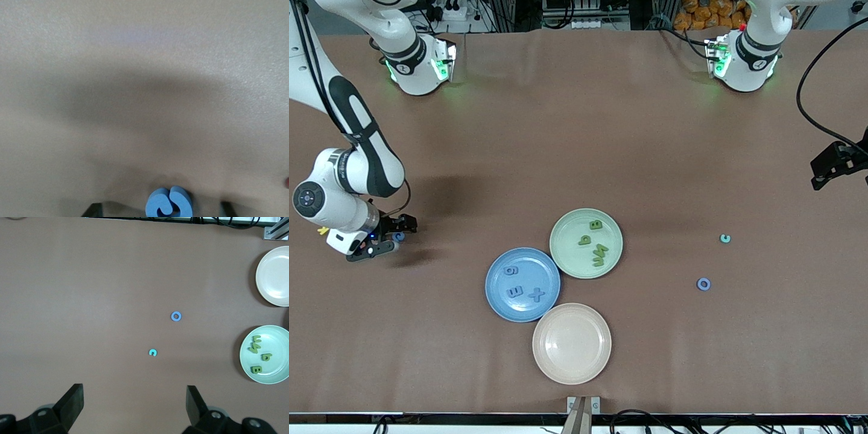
Query: How far are you from the blue curled letter at column 169, row 210? Measure from the fingertips.
Result: About 2.4 centimeters from the blue curled letter at column 169, row 210.
